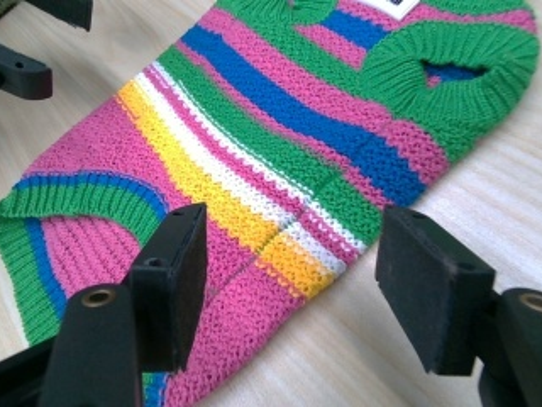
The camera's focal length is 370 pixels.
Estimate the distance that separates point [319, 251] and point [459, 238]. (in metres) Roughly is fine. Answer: Best guess: 0.05 m.
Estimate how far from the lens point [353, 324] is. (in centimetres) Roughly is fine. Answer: Point [353, 324] sits about 14 cm away.
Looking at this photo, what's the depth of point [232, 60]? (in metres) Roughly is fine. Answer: 0.19 m.
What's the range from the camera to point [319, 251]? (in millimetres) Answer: Its depth is about 143 mm.
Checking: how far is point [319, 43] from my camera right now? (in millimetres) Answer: Close to 182 mm.
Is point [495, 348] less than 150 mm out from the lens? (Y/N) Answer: Y
